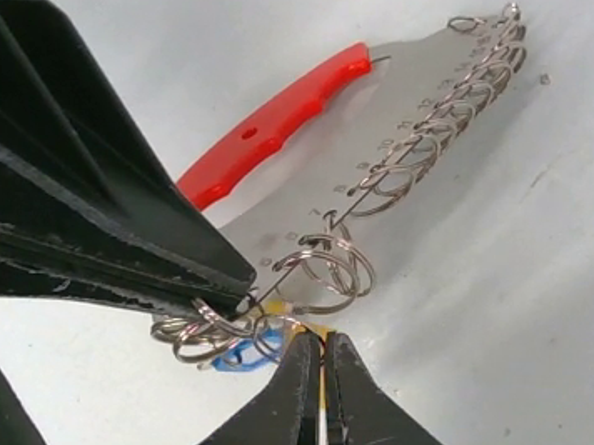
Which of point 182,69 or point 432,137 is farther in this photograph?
point 182,69

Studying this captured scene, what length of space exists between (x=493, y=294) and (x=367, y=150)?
0.225 feet

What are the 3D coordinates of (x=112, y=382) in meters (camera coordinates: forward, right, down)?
(0.272, -0.077, 0.067)

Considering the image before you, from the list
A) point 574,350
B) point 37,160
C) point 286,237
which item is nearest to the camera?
point 37,160

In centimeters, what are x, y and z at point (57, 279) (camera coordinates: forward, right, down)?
(13.5, -4.9, 1.2)

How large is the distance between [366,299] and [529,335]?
0.061 metres

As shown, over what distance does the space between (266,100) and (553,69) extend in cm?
11.1

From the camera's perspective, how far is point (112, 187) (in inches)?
5.54

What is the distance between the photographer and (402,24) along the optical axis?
259mm

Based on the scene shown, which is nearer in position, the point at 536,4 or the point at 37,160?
the point at 37,160

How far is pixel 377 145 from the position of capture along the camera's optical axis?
223 millimetres

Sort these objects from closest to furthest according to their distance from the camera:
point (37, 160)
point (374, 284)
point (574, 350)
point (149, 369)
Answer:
point (37, 160)
point (574, 350)
point (374, 284)
point (149, 369)

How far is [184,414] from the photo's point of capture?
0.260 m

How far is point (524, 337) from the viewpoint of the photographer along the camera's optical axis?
8.87 inches

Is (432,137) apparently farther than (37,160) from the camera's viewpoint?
Yes

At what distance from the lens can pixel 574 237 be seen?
0.741 ft

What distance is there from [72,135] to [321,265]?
3.39 inches

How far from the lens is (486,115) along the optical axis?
0.797 feet

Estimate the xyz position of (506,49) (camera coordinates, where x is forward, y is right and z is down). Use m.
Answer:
(0.235, 0.075, -0.062)

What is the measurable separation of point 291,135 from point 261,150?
0.022 metres

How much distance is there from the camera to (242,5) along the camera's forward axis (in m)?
0.282

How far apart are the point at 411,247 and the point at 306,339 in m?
0.115

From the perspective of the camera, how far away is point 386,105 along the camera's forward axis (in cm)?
24.0
